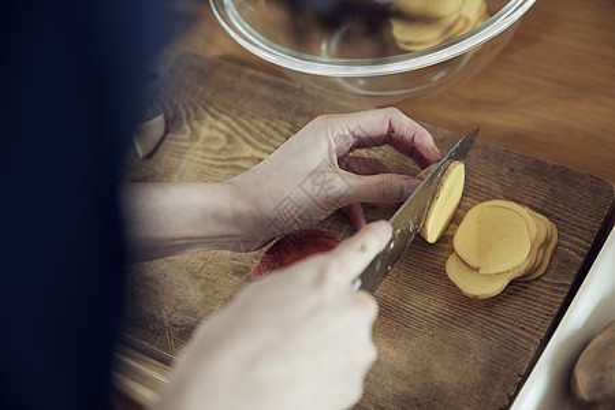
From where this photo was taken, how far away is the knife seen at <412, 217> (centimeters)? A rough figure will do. 82 centimeters or so.
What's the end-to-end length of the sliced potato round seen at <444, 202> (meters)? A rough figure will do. 0.08 meters, roughly.
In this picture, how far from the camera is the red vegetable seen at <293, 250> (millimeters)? The red vegetable seen at <293, 250> sits about 887 millimeters away.
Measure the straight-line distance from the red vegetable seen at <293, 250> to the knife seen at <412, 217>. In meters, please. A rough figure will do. Estimated: 0.13 meters.
